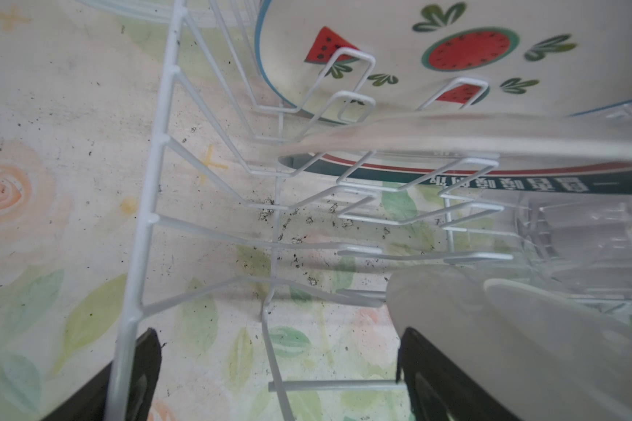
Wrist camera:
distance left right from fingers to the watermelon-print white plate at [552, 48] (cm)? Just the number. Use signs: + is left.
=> -12.3
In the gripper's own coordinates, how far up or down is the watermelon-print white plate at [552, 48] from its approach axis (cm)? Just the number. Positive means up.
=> 9.7
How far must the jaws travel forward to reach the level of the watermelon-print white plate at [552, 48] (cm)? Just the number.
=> 6.5
